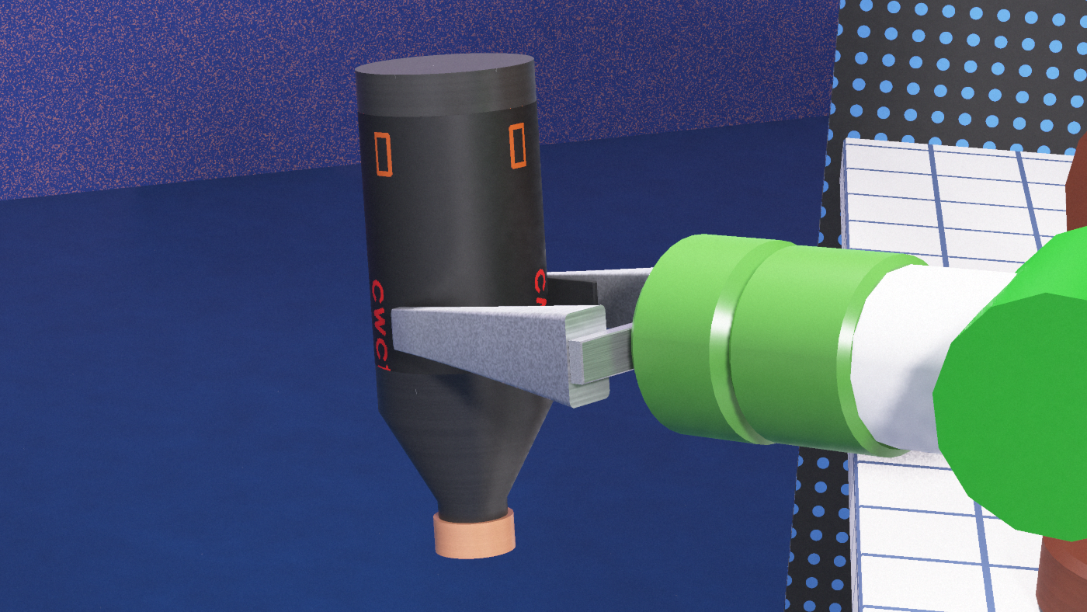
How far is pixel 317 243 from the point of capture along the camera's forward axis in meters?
3.959

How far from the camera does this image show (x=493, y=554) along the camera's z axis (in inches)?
45.76

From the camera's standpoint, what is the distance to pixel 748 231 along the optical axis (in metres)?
4.116

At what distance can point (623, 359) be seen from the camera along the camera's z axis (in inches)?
41.91

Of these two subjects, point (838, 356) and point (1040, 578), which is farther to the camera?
point (1040, 578)

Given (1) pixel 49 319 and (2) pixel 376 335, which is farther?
(1) pixel 49 319

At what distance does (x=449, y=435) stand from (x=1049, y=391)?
26.9 centimetres

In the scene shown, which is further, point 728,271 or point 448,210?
point 448,210

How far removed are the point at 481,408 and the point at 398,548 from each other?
1.941m

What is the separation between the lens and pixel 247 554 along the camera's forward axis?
3.026 m

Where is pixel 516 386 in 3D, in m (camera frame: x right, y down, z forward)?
(-0.009, 0.027, 1.078)

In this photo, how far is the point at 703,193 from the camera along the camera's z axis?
4269 mm

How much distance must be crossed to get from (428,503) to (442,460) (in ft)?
6.669

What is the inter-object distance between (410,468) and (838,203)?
1263 mm

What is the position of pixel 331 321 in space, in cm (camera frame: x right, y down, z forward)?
(-24.7, 1.8, 368.3)

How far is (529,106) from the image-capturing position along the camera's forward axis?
3.716 ft

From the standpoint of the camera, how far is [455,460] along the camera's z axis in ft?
3.758

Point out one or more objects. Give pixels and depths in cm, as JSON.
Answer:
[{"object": "bottle", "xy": [454, 252], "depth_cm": 112.2}]
